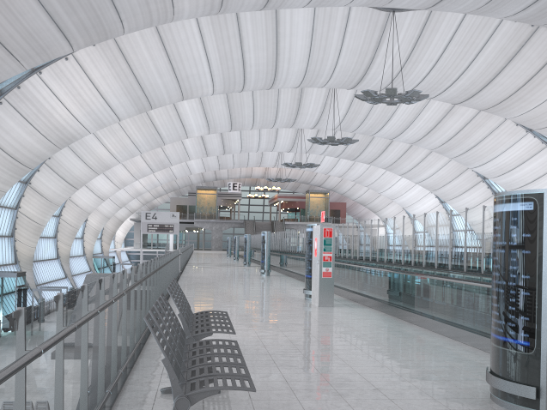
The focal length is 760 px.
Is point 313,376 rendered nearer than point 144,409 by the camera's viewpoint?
No

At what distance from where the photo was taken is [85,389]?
5.32m

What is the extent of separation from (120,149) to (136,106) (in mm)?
17096

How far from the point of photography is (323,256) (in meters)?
16.8

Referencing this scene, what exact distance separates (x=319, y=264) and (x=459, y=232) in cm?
313

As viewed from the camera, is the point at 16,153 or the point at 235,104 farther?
the point at 235,104

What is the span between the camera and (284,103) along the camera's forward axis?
63.0 meters

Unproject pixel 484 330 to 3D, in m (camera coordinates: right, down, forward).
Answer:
(2.90, 1.73, 10.28)

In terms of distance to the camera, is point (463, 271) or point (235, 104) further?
point (235, 104)

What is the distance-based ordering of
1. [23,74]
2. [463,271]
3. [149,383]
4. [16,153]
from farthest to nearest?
[16,153], [23,74], [463,271], [149,383]

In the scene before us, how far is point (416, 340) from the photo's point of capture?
11.0m

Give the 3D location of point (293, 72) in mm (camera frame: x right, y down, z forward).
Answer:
(1240, -8145, 47225)

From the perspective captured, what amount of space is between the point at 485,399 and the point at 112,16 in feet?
83.3

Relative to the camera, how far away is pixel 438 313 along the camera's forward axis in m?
12.3

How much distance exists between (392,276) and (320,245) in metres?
2.04

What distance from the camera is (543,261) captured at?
609 centimetres

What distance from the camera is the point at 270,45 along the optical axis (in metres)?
43.9

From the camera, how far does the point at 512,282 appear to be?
6.39m

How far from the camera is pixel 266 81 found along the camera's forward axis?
48.3m

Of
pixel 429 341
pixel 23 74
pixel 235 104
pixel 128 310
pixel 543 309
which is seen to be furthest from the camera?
pixel 235 104

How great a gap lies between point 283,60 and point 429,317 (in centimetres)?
3459

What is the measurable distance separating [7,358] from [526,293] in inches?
172

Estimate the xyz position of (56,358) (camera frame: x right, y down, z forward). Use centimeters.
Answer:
(-123, 88, 437)
